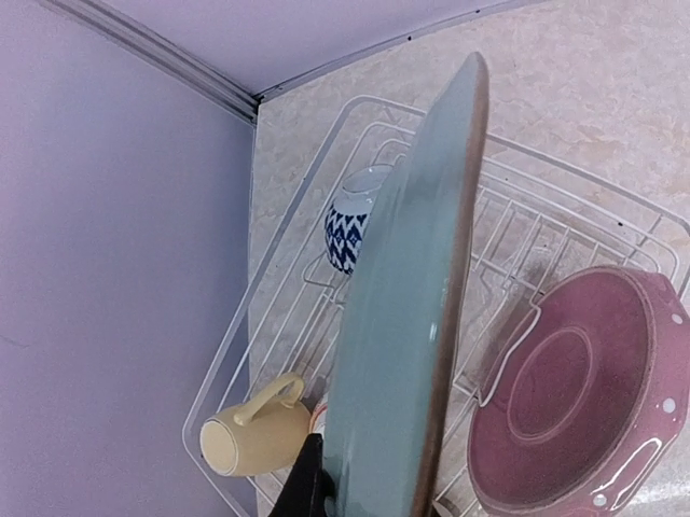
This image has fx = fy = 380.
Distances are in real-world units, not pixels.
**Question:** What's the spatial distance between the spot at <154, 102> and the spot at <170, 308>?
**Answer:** 0.291 m

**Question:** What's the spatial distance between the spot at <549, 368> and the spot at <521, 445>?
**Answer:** 0.051 m

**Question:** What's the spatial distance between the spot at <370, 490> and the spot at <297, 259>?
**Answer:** 0.417 m

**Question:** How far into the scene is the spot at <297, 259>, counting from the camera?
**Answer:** 0.471 m

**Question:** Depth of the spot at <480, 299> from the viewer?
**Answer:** 0.346 m

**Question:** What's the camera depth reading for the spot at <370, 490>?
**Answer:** 0.061 m

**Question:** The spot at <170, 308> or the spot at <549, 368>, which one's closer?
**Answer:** the spot at <549, 368>

